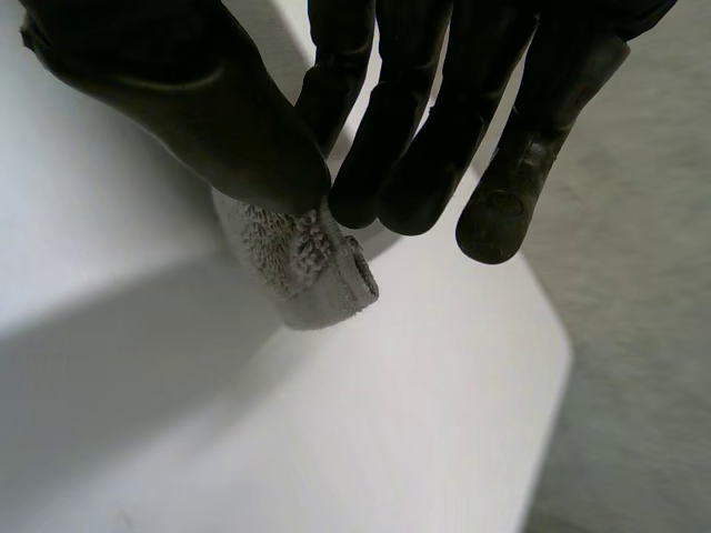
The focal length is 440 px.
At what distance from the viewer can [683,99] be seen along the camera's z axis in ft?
1.790

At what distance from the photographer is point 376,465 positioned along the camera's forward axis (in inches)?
12.62

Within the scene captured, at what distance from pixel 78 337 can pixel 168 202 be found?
0.303ft

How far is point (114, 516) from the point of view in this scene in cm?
20.2

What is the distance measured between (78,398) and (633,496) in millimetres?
882

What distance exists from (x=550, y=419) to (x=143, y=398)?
1.673ft

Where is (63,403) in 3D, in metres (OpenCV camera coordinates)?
(-0.134, 0.066, 0.202)

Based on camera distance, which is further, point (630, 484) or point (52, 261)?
point (630, 484)

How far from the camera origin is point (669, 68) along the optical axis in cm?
54.4

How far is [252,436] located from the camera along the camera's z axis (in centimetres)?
26.0

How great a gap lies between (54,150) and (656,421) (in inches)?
33.18

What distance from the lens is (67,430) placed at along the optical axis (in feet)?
0.657

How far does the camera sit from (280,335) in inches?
11.60

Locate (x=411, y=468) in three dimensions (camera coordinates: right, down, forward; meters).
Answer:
(0.048, 0.163, 0.346)

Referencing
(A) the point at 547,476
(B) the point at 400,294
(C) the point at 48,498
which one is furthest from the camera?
(A) the point at 547,476

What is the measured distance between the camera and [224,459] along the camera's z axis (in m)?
0.244

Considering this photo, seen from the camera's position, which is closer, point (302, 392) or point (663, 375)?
point (302, 392)
